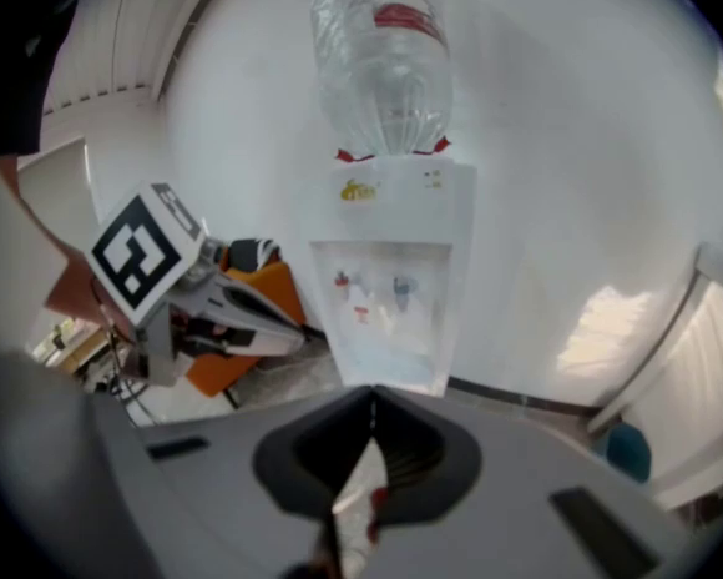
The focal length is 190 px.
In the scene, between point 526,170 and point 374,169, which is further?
point 526,170

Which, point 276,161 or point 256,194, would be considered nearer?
point 276,161

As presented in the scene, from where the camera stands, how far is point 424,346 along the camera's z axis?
364mm

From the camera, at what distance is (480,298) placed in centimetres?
50.3

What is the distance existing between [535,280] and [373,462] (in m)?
0.804

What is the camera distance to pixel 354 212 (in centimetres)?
26.0

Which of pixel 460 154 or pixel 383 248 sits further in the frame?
pixel 460 154

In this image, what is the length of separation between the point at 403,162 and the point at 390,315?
267mm

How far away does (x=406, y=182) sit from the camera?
0.209 meters

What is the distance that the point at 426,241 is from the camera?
0.234 meters

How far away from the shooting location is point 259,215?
35.27 inches

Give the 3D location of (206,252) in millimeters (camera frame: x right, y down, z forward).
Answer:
(-136, -33, 139)

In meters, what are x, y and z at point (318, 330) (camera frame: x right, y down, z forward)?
(-0.263, 0.245, 1.112)

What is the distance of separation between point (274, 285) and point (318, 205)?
725 millimetres

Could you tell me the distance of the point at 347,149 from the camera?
0.986ft

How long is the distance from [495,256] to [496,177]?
199 millimetres

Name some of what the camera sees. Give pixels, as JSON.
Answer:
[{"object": "clear bottle", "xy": [380, 69]}]

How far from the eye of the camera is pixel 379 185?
0.225 meters
